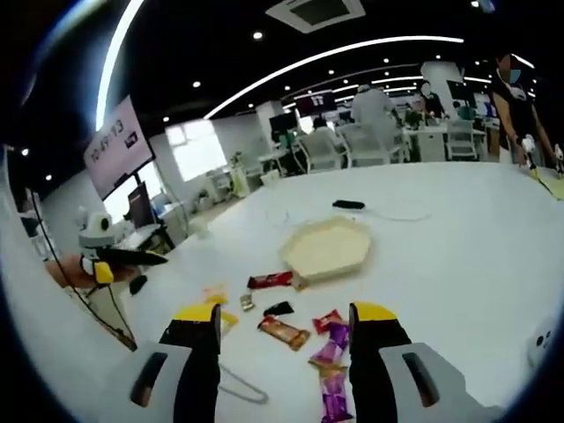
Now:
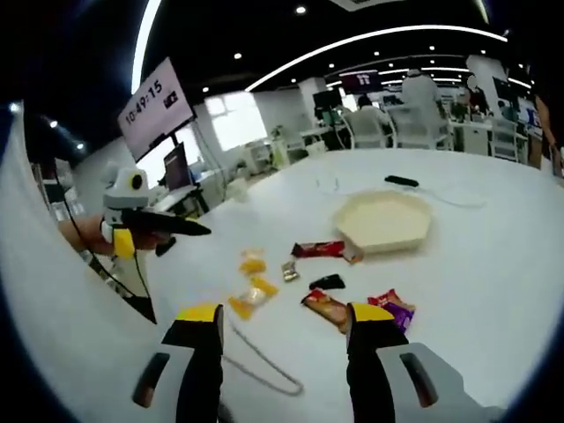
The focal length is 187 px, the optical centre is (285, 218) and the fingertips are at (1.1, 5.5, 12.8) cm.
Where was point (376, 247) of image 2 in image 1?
[318, 274]
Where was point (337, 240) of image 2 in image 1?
[286, 270]
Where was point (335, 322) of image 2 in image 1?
[287, 341]
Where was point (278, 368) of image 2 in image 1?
[244, 381]
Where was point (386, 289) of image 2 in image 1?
[329, 310]
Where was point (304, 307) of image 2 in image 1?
[260, 331]
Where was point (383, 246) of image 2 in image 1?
[324, 273]
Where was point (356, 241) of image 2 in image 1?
[300, 272]
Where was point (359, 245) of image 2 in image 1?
[302, 275]
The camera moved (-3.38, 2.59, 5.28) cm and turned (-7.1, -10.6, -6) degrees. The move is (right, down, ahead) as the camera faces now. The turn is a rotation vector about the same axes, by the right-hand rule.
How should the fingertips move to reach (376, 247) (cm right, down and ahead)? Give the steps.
Match in image 1: (318, 274)
Lens distortion: too large to triangulate
Depth by eye ≈ 26.6 cm
Right of the camera ≈ 14.3 cm
Down from the camera ≈ 4.4 cm
Offset = (right, down, depth) − fingertips = (14.3, 4.4, 26.6) − (1.1, 5.5, 12.8) = (13.2, -1.1, 13.8) cm
Between the fingers? no
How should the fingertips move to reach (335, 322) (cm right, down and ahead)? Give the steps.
Match in image 1: (287, 341)
Lens distortion: too large to triangulate
Depth by eye ≈ 20.2 cm
Right of the camera ≈ 6.2 cm
Down from the camera ≈ 12.9 cm
Offset = (right, down, depth) − fingertips = (6.2, 12.9, 20.2) − (1.1, 5.5, 12.8) = (5.1, 7.4, 7.4) cm
Between the fingers? no
